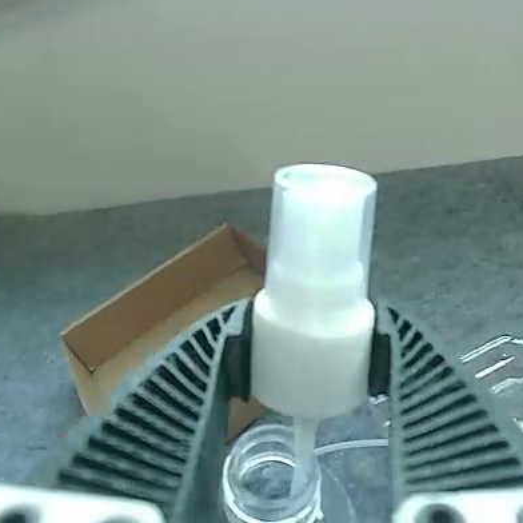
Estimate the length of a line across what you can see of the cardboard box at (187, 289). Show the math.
Physical size ~ 15.8 cm
Endpoints: (74, 379), (251, 239)
Apparent size = sqrt((251 - 74)**2 + (379 - 239)**2) = 226 px
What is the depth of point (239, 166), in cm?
59.5
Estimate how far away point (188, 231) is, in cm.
56.9
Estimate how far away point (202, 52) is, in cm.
52.2
